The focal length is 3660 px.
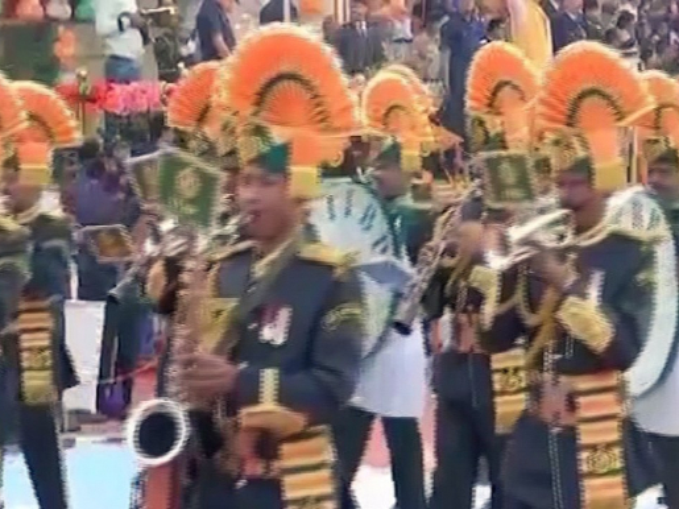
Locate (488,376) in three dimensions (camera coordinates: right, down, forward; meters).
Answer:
(0.57, 0.46, 13.93)

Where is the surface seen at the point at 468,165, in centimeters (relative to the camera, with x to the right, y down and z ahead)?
(58, -40, 1636)

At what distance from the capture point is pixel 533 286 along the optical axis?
39.5 feet

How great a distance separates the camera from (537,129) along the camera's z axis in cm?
1254

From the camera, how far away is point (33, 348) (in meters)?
14.6

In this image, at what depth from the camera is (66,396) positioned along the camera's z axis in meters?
20.8

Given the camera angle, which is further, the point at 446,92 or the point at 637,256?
the point at 446,92

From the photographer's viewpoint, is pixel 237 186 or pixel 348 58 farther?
pixel 348 58

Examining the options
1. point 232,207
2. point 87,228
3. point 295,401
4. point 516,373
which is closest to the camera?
point 295,401

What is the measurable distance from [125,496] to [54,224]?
3.49 meters

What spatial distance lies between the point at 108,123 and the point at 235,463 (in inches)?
638

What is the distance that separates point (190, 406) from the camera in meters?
10.00

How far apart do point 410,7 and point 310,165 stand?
24592 millimetres

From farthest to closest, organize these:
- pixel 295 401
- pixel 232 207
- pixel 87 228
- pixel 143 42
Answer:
pixel 143 42
pixel 87 228
pixel 232 207
pixel 295 401

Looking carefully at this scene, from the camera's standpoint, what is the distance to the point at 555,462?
11607 millimetres

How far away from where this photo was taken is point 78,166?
2197cm

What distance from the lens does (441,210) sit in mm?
16707

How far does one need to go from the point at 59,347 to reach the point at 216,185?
3.40 meters

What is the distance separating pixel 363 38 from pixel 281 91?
18501 millimetres

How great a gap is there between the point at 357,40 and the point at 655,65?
7.77 m

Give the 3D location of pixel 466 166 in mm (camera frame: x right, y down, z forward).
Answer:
(598, -414, 17318)

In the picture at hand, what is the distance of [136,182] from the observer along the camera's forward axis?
13.3 m

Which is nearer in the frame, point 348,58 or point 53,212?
point 53,212
